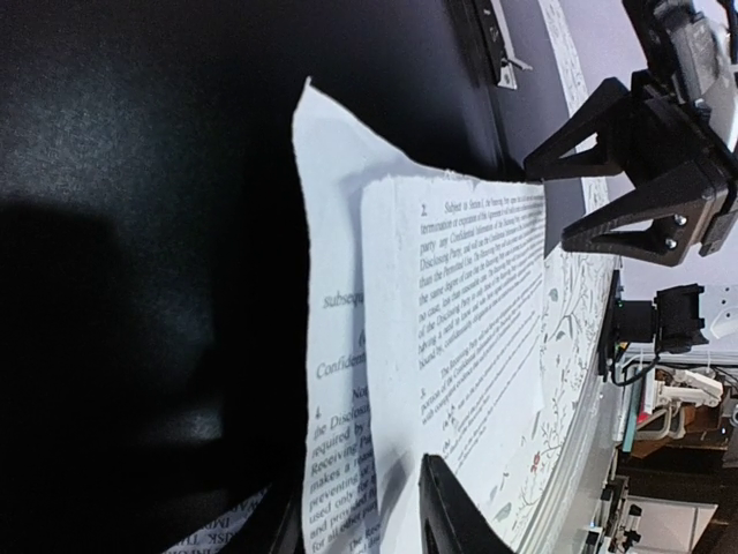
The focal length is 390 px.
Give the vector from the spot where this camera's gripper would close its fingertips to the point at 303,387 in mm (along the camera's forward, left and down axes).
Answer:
(3, 16, -22)

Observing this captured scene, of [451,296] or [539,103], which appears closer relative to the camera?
[451,296]

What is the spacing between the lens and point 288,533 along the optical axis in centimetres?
6.5

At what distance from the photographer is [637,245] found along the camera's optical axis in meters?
0.176

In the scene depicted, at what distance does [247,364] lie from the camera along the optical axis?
0.086 meters

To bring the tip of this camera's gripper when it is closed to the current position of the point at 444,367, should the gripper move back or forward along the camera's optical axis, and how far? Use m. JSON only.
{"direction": "forward", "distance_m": 0.030}

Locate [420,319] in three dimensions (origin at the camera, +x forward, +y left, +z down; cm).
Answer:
(11.0, -1.6, 1.3)

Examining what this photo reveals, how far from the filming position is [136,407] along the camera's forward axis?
0.216 feet

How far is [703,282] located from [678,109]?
64.4 cm

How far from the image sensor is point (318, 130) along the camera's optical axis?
90mm

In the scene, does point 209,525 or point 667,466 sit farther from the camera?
point 667,466

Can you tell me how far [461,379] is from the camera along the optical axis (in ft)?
0.447

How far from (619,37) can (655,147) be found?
0.452 meters

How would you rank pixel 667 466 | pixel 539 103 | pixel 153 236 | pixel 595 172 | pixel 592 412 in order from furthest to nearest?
1. pixel 667 466
2. pixel 592 412
3. pixel 539 103
4. pixel 595 172
5. pixel 153 236

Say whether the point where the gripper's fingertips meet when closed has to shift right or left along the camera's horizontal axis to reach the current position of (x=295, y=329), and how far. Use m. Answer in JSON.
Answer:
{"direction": "left", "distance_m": 0.018}

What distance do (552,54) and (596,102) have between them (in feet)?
0.649

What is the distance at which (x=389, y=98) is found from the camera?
126mm

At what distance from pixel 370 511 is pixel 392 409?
0.031m

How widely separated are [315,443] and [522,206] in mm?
161

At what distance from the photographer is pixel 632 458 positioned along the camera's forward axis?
3184 millimetres

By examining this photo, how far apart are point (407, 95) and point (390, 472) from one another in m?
0.125

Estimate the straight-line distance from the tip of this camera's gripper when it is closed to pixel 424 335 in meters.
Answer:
0.042

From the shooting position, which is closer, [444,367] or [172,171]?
[172,171]

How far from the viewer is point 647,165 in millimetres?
189

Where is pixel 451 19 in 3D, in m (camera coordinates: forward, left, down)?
(0.164, -0.042, -0.124)

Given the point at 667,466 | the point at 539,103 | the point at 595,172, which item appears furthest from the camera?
the point at 667,466

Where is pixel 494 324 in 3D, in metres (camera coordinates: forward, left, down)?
(0.161, -0.055, 0.023)
